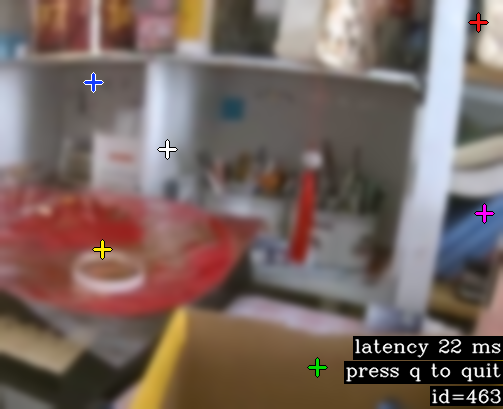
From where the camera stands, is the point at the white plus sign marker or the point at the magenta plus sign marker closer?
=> the point at the magenta plus sign marker
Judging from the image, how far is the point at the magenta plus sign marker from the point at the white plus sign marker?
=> 49.2 centimetres
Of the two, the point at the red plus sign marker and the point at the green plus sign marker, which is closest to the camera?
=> the point at the green plus sign marker
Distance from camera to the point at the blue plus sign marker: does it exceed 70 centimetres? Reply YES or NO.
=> YES
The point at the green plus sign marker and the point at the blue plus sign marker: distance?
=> 91.7 centimetres
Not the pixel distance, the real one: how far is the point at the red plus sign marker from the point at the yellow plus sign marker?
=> 52.9 centimetres
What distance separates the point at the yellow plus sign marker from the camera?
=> 60.6 centimetres
